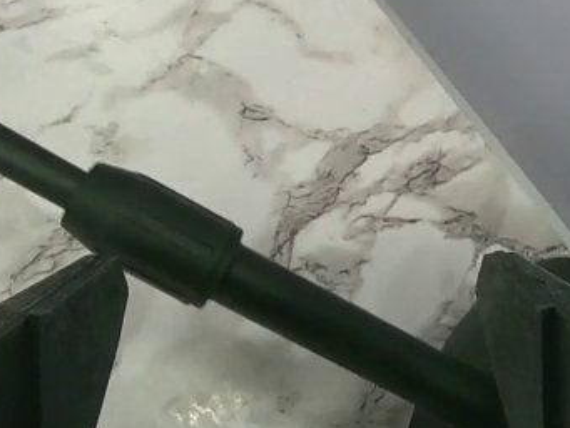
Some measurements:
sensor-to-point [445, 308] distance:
10.4in
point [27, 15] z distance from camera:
10.8in
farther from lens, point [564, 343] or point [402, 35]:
point [402, 35]
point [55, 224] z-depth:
9.8in
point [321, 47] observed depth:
11.6in
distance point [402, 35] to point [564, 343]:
9.2in
